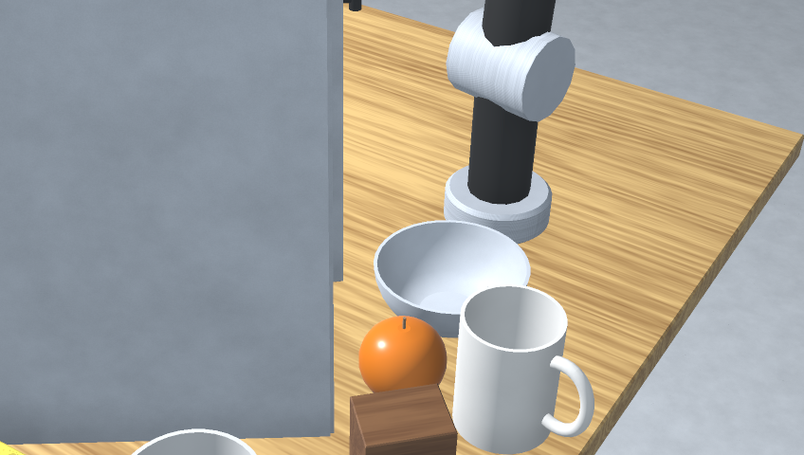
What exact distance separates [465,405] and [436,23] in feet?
9.362

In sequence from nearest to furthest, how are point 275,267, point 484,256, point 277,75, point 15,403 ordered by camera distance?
point 277,75, point 275,267, point 15,403, point 484,256

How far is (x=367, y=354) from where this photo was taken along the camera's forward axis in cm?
83.4

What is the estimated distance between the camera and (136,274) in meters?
0.730

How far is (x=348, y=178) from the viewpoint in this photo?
3.691 ft

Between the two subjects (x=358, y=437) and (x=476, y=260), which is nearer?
(x=358, y=437)

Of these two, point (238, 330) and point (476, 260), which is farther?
point (476, 260)

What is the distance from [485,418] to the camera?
0.802 meters

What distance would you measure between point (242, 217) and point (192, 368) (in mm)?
135

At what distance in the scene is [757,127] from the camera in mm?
1240

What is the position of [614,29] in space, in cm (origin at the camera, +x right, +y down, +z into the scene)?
(68.7, -63.8, 355.3)

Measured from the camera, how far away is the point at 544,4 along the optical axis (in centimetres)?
92.7

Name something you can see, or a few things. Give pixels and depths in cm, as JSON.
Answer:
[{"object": "mug", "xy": [514, 380], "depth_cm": 77.5}]

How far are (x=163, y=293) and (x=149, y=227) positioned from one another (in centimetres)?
5.5

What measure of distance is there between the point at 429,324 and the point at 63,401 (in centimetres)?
28.5

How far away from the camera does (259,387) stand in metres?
0.794

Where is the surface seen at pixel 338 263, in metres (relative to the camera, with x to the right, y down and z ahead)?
(-0.056, 0.032, 0.968)

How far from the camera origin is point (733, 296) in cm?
241.9
